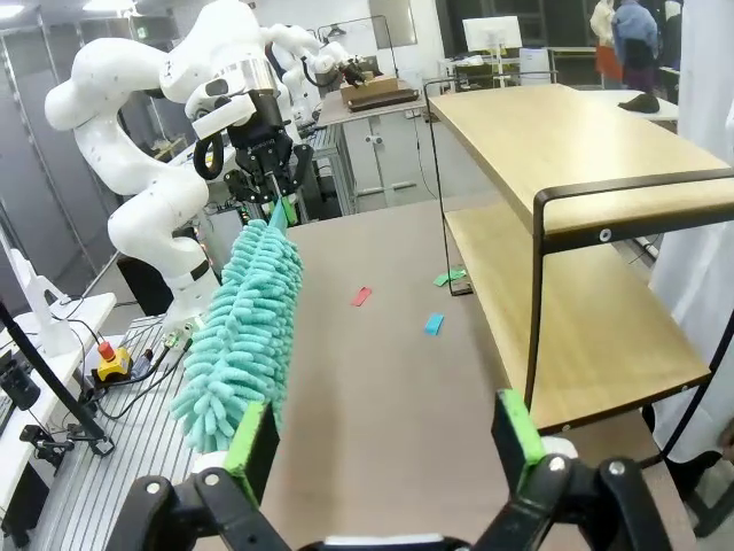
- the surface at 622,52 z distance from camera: 3421 mm
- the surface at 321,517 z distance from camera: 432 mm
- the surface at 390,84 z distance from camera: 2276 mm
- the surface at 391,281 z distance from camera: 785 mm
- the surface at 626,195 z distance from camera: 208 mm
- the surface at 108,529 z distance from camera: 570 mm
